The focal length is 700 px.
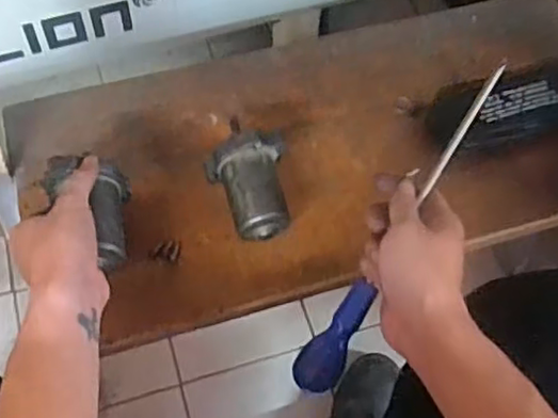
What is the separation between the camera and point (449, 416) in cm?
44.5

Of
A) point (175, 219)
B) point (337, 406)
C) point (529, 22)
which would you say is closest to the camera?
point (175, 219)

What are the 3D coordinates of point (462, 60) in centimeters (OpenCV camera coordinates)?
(19.2, -15.7, 73.7)

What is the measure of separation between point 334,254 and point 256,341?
0.363m

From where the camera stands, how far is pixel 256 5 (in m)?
0.926

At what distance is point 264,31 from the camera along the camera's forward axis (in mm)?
1045

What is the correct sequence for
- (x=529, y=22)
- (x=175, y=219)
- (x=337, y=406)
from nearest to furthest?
(x=175, y=219)
(x=529, y=22)
(x=337, y=406)

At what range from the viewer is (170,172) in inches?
25.83

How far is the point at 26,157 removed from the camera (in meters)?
0.653

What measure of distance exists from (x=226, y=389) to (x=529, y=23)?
0.594m

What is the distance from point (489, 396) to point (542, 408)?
0.030 meters

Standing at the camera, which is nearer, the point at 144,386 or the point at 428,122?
the point at 428,122

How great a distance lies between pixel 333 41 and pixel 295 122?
0.377 feet

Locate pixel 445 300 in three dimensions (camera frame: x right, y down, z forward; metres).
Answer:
(0.106, 0.058, 0.456)

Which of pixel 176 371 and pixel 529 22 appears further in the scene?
pixel 176 371

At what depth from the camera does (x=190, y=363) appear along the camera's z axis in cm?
96.1

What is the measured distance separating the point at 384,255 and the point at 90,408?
21.6cm

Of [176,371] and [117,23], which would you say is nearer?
[117,23]

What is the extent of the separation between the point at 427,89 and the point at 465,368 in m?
0.353

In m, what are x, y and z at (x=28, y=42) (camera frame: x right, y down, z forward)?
(-0.299, -0.199, 0.816)

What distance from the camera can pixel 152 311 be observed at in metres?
0.602

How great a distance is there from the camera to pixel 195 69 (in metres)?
0.713

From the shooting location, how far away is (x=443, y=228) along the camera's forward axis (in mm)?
489
